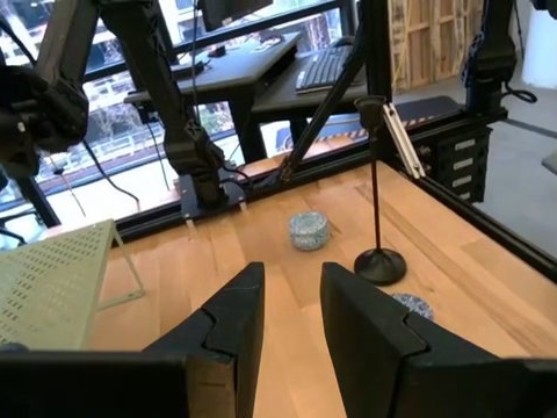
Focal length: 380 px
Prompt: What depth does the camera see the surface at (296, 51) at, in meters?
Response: 1.509 meters.

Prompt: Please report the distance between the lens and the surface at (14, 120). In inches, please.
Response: 12.3 inches.

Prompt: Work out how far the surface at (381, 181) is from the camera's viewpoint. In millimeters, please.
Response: 729 millimeters.

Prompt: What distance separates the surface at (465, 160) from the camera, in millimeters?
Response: 851 millimeters.

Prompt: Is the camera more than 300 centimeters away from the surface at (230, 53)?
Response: No.

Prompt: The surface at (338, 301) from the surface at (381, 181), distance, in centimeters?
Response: 67.0 centimeters.

